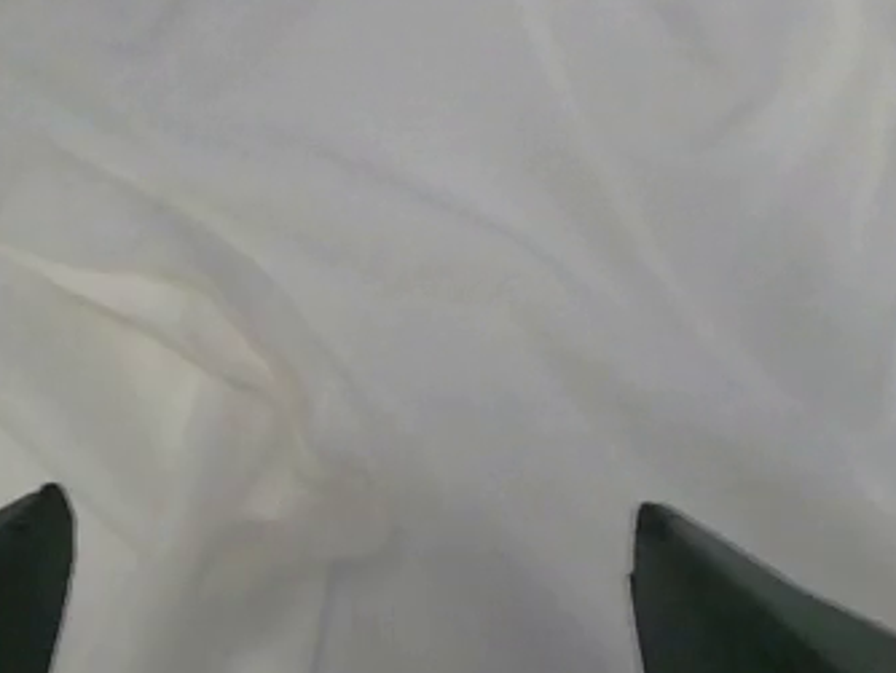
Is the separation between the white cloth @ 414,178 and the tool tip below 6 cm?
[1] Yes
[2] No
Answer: [2]
